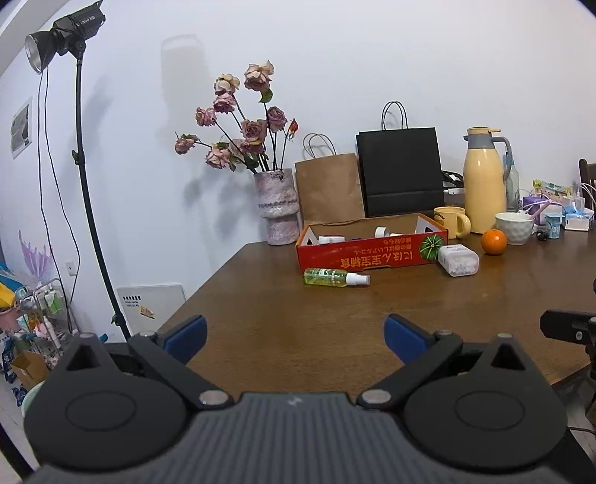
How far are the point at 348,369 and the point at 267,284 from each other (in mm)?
328

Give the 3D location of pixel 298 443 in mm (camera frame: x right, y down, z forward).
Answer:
(0, 38, 45)

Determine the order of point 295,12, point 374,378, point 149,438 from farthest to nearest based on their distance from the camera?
point 295,12, point 374,378, point 149,438

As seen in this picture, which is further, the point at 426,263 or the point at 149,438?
the point at 426,263

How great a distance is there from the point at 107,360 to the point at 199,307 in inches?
19.09

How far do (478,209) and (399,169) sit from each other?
0.273m

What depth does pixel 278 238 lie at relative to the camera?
35.78 inches

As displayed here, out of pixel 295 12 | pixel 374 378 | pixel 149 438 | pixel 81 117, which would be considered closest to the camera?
pixel 149 438

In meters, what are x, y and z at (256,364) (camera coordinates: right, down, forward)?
(-0.052, 0.151, 0.335)

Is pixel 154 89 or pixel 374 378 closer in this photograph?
pixel 374 378

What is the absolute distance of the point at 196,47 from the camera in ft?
2.794

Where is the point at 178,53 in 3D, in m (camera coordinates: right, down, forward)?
(-0.490, -0.807, 0.863)

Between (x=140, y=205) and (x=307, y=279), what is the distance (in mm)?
906

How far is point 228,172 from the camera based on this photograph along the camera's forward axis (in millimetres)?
984

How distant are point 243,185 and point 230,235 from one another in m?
0.202

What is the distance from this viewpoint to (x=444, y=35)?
71.5 centimetres

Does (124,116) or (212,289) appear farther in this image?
(124,116)

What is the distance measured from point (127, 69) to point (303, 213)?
3.483 feet

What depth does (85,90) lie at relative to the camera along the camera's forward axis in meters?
0.940

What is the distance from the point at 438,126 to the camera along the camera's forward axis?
831mm

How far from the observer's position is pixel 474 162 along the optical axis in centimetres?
65.9

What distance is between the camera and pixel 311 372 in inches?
12.08

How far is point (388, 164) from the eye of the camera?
2.621 feet
